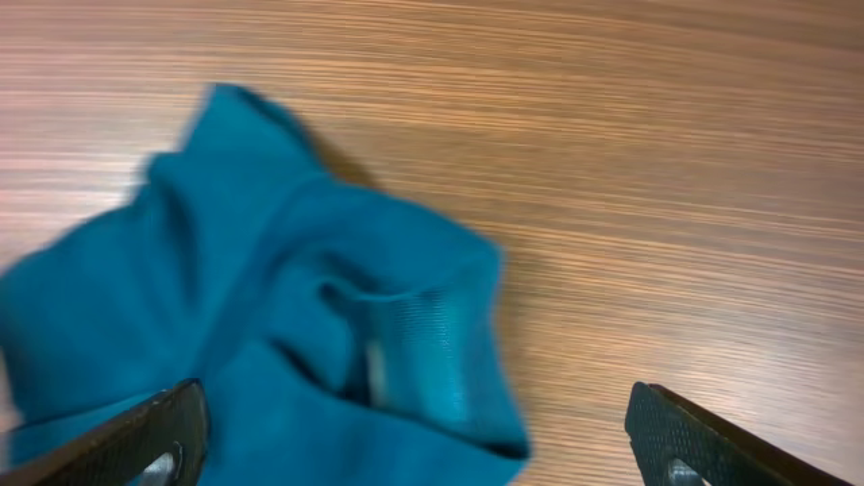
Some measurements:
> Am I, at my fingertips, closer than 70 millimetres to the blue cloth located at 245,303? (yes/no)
No.
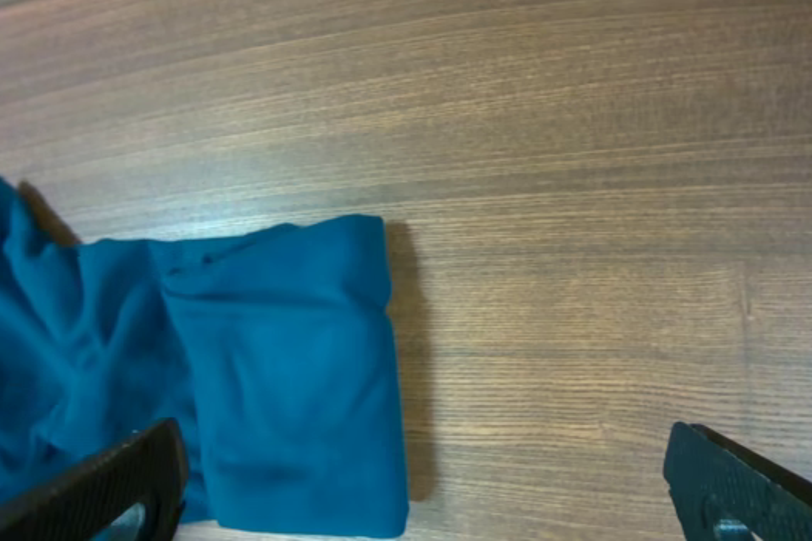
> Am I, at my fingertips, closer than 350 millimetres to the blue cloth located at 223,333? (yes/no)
Yes.
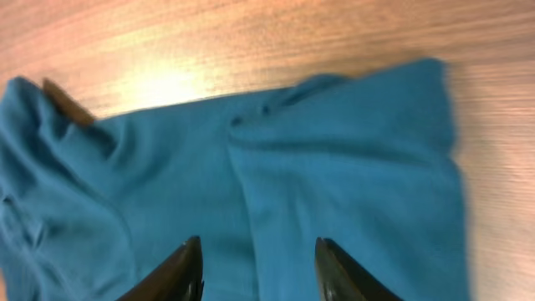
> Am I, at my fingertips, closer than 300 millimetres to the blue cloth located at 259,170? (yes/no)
Yes.
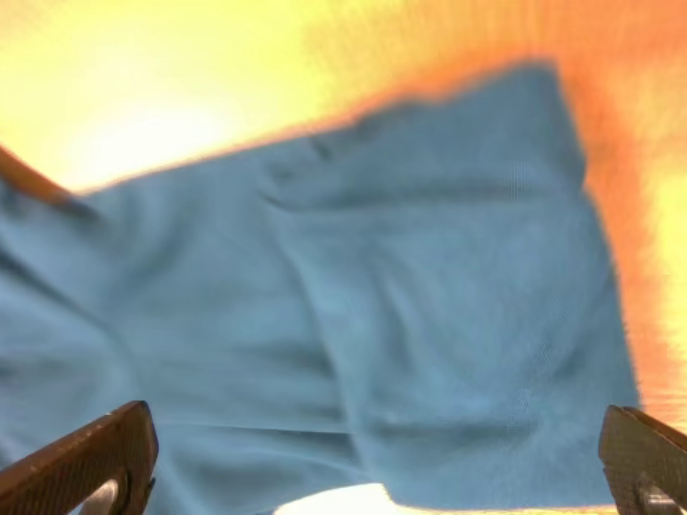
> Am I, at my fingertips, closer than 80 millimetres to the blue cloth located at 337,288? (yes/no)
No.
